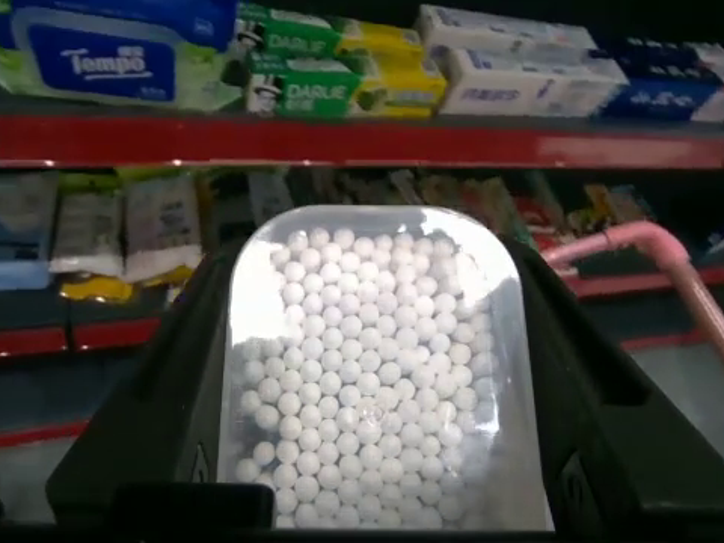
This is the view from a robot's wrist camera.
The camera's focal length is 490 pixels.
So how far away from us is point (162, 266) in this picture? Approximately 73.7 centimetres.
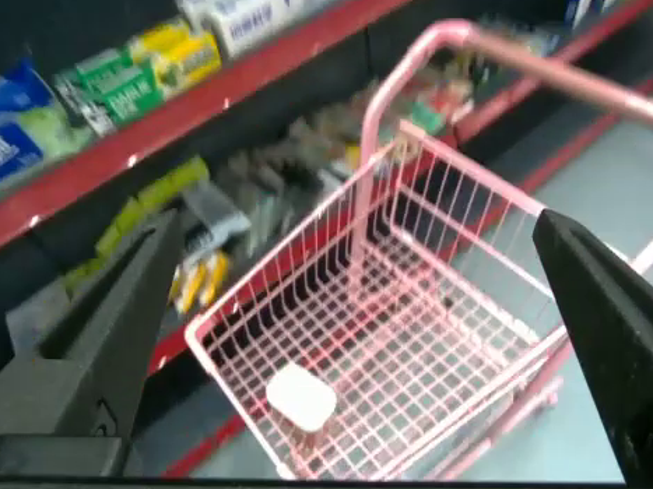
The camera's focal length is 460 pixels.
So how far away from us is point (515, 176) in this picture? Approximately 150.4 centimetres.
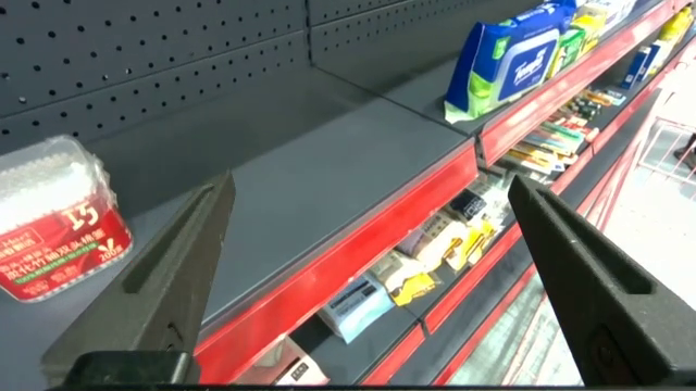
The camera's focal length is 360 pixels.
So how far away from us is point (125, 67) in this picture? Approximately 42.5 centimetres.
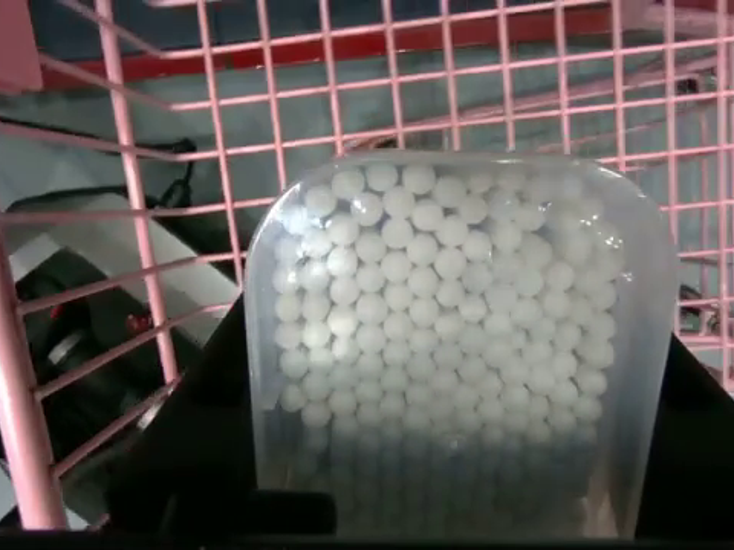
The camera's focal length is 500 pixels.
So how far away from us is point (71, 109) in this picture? Approximately 85.0 centimetres.
